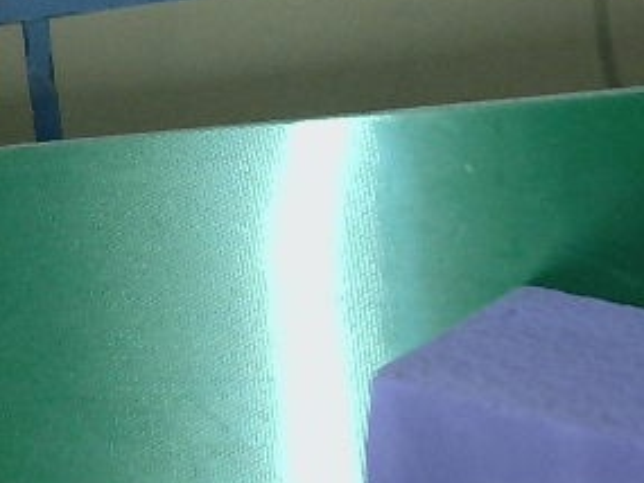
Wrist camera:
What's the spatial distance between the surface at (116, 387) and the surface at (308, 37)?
About 0.103 metres
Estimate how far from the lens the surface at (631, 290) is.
About 0.174 metres
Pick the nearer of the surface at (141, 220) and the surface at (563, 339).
The surface at (563, 339)
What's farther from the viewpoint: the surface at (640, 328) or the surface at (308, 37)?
The surface at (308, 37)
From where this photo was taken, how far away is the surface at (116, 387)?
About 0.230 metres
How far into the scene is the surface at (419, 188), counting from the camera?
About 0.190 metres
